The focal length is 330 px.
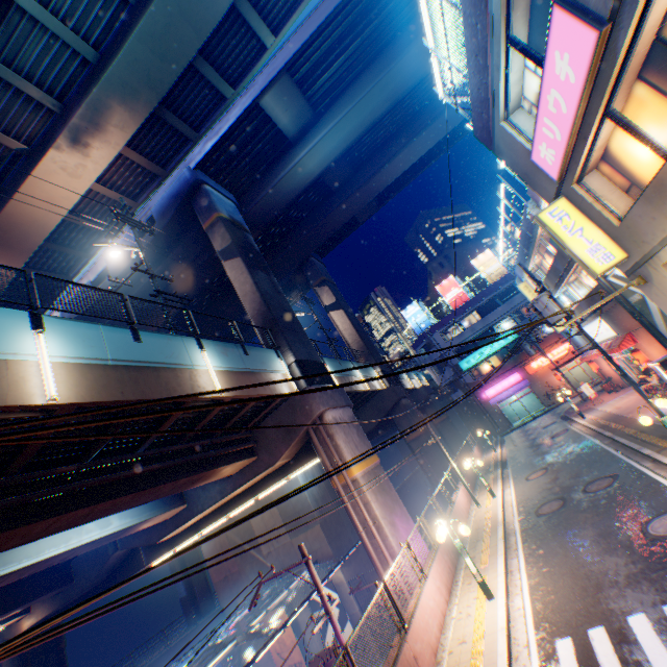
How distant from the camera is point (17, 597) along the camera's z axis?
1891cm

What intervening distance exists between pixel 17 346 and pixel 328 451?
11751mm

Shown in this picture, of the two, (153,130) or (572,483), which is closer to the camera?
(572,483)

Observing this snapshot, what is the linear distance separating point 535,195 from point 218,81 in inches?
697

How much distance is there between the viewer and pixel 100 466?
1062 centimetres

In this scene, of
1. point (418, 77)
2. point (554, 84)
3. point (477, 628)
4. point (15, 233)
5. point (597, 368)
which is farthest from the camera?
point (597, 368)

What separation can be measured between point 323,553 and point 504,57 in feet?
95.6

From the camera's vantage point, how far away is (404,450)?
236ft

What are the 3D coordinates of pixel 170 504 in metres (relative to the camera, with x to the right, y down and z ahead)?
(-8.47, 8.90, 17.31)

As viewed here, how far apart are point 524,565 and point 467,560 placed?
236 cm

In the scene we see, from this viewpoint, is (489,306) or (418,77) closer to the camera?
(418,77)

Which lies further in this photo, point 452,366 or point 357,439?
point 452,366

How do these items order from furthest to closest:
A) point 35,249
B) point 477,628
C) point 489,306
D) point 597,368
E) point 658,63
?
point 489,306 → point 597,368 → point 35,249 → point 477,628 → point 658,63

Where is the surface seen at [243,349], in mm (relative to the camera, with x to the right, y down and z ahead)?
(-3968, 711, 14680)

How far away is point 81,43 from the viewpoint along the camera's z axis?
13633 mm

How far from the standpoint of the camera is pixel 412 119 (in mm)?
27406

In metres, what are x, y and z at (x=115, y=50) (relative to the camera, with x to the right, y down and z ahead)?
(-9.05, -11.73, 13.82)

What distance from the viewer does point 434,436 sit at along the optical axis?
1997 cm

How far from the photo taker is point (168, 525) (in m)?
18.4

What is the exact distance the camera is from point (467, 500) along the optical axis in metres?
19.6

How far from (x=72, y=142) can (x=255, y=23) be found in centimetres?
1027

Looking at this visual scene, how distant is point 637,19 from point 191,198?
22.3 meters

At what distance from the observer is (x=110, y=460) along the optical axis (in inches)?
418
